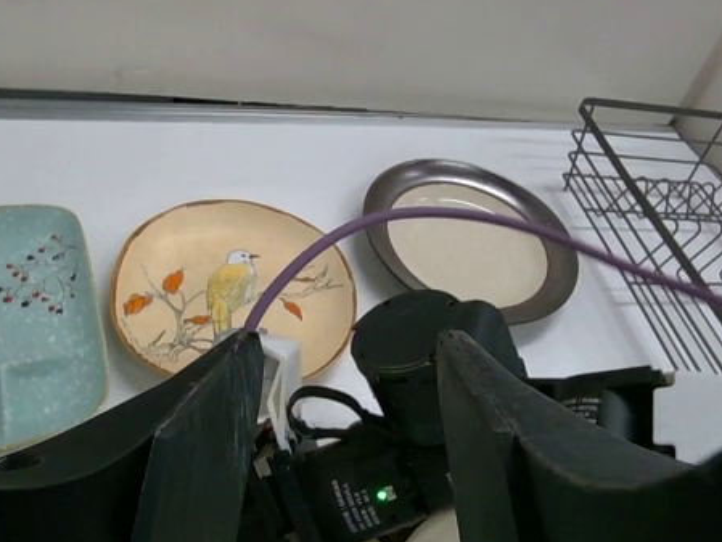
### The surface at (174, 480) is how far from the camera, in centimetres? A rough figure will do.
9 cm.

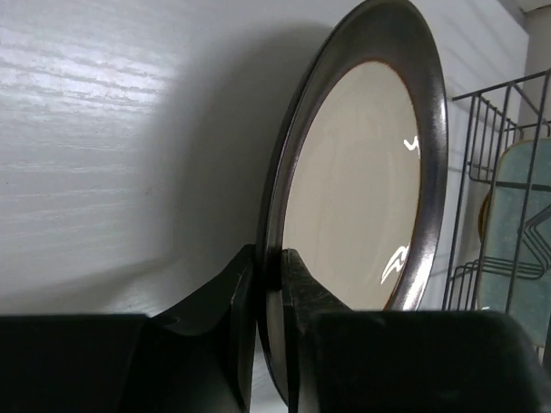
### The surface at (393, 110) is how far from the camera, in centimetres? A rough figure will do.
22 cm.

